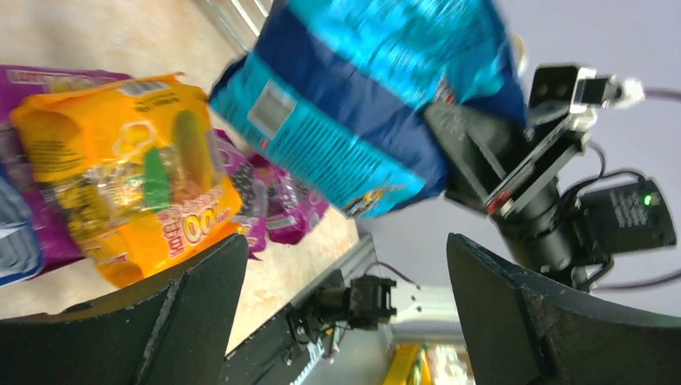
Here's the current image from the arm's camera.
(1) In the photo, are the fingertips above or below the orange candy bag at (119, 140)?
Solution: below
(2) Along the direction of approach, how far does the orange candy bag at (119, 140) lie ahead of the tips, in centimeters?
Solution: 11.5
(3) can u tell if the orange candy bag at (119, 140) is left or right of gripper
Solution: left
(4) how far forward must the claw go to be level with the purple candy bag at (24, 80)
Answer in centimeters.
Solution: 14.6
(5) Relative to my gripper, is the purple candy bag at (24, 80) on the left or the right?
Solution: left
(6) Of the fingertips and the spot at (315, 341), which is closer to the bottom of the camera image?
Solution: the spot at (315, 341)
